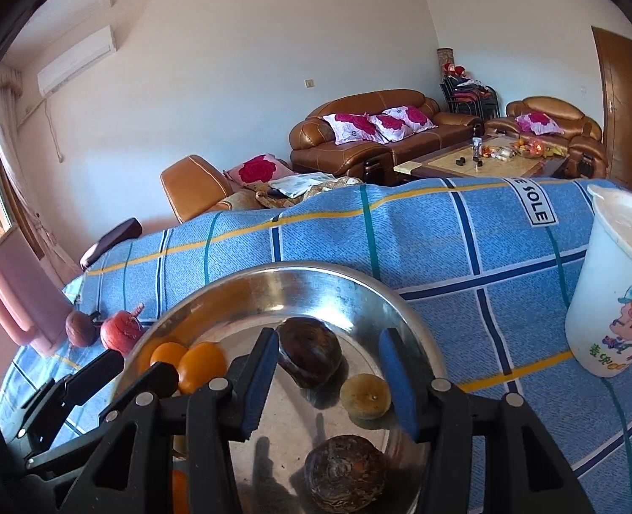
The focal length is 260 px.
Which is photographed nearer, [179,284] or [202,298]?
[202,298]

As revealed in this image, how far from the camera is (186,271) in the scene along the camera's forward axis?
246 millimetres

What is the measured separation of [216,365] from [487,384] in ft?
0.566

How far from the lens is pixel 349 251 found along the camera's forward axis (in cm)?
19.6

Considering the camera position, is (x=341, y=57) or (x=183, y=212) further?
(x=341, y=57)

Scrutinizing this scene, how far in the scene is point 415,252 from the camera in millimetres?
184

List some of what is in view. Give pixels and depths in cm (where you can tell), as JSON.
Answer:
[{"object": "round yellow-green fruit", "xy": [365, 397], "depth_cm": 11.9}, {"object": "white cup", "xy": [616, 298]}, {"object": "dark brown fruit", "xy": [310, 351], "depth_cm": 14.4}]

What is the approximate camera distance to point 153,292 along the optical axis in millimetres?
257

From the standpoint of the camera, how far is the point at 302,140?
225.5 cm

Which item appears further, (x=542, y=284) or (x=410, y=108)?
(x=410, y=108)

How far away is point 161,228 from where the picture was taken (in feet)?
7.033

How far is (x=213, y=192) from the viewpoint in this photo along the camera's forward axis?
1.110 m

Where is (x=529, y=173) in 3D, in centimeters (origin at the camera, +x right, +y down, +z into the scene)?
(113.6, -46.7, 99.3)

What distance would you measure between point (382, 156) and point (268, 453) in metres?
2.055

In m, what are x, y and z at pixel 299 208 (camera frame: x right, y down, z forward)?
(-0.015, -0.043, 0.227)

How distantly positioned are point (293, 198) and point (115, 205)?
1835 millimetres

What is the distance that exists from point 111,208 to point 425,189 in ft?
8.458

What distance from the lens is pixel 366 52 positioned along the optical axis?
7.808 ft
